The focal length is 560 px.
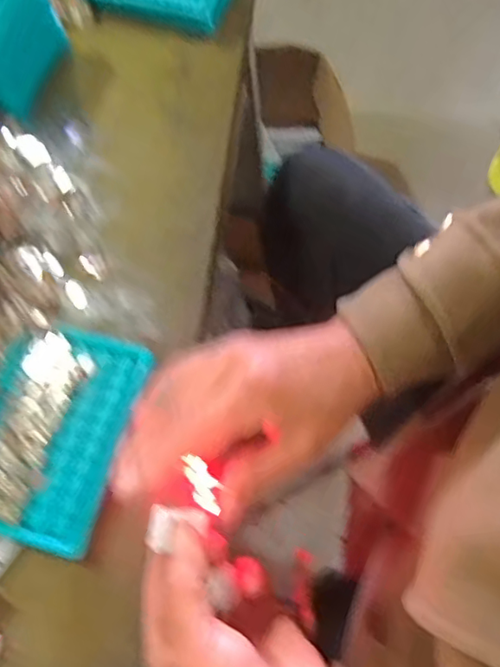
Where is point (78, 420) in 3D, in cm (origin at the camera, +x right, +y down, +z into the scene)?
(-10.9, 5.5, 36.8)

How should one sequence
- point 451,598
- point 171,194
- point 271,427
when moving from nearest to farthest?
point 451,598, point 271,427, point 171,194

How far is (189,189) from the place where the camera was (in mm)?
433

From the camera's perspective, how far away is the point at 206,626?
0.264 meters

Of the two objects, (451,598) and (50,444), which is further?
(50,444)

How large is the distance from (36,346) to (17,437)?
59mm

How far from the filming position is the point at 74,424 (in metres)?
0.367

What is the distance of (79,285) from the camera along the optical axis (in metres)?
0.406

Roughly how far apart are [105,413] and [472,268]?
24.2 cm

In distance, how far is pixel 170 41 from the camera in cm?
47.1

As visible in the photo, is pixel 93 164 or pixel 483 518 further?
pixel 93 164

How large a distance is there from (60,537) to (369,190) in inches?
14.25

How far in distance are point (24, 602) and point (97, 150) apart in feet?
1.049

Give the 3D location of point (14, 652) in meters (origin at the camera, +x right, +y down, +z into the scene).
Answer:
(-0.133, 0.180, 0.336)

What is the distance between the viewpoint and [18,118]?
44.0 centimetres

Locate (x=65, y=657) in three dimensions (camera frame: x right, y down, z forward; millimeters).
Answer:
(-105, 184, 337)

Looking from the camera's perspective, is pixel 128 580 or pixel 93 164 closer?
pixel 128 580

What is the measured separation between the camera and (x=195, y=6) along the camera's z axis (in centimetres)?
45.8

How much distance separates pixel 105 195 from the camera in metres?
0.435

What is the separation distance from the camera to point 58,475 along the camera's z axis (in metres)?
0.358

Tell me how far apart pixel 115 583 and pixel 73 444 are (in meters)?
0.088

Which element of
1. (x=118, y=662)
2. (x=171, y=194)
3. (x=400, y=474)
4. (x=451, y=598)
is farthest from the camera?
(x=171, y=194)

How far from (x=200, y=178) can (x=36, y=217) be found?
0.125 metres
